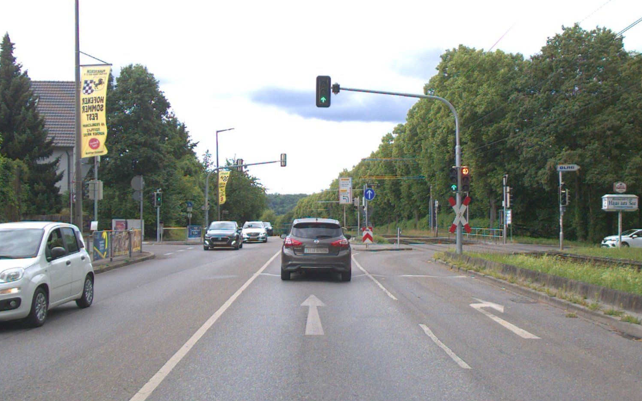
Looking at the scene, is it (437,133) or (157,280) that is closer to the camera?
(157,280)

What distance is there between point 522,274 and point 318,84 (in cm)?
1090

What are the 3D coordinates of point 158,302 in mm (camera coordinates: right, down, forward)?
(-3078, 1840, 13189)

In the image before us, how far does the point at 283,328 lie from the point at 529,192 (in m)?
44.9

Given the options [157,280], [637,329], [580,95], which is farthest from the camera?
[580,95]

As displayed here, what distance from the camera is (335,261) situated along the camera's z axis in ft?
53.9

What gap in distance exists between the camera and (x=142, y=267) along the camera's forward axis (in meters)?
24.3

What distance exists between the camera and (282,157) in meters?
53.3

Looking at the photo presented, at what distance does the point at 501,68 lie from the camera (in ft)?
176

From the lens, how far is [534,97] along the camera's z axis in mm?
48638

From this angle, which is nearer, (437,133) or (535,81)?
(535,81)

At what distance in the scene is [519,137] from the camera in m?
48.3

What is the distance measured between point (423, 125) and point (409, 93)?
46352mm

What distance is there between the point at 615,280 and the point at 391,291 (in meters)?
4.50

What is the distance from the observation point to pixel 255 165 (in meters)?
52.9

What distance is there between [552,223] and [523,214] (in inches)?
87.5

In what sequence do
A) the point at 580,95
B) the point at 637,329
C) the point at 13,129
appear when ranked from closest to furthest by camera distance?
the point at 637,329 → the point at 580,95 → the point at 13,129

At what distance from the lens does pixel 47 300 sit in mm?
10547

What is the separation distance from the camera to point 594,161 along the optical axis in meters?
45.0

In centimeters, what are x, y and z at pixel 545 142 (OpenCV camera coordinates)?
(1512, -376, 4681)

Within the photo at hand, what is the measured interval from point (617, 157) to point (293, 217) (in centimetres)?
4371

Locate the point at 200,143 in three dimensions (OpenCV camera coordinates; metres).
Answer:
(-13.08, -5.94, 75.65)

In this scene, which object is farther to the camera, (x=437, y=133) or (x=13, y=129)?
(x=437, y=133)
